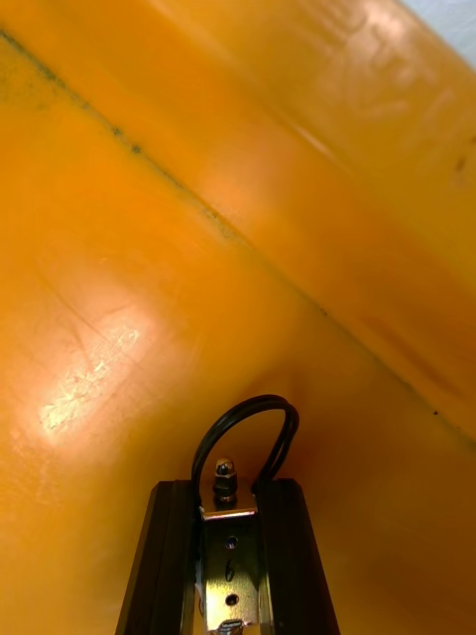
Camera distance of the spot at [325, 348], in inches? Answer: 4.1
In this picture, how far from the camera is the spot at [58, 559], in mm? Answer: 109
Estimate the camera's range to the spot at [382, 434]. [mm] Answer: 105
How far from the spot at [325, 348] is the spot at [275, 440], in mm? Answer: 28
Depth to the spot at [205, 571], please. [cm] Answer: 9.1
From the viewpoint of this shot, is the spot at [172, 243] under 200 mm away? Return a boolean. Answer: true
